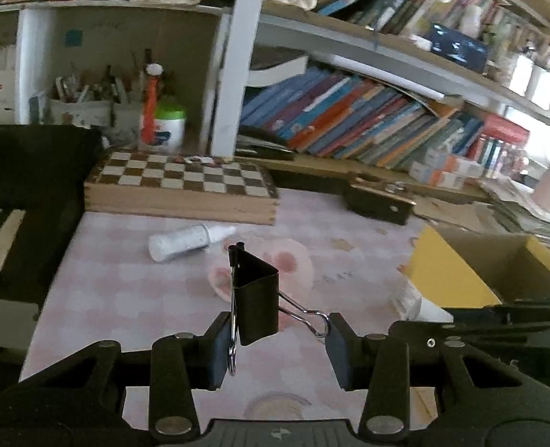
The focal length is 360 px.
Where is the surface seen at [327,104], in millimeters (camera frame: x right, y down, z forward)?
(105, -242, 699)

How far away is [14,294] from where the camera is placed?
0.318 meters

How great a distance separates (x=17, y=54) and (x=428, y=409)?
2.699 feet

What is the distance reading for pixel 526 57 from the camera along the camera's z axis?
619mm

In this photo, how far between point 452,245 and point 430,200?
1.297 feet

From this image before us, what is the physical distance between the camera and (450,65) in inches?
24.83

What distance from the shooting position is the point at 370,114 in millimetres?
730

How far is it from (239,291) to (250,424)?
75 mm

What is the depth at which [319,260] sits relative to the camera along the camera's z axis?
1.595 ft

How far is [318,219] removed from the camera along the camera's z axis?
591 millimetres

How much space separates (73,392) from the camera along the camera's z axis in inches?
2.45

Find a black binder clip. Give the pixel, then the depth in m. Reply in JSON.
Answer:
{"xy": [258, 296], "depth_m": 0.137}

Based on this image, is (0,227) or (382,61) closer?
(0,227)

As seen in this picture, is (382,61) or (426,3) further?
(382,61)

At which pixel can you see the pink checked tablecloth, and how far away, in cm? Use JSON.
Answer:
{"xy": [138, 301], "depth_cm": 34.9}

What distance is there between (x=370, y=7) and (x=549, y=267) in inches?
22.49

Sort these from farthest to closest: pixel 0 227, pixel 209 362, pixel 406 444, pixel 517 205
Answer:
pixel 517 205 → pixel 0 227 → pixel 209 362 → pixel 406 444

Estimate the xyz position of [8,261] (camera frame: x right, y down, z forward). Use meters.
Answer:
(-0.305, 0.040, 0.327)

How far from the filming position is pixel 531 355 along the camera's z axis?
115mm
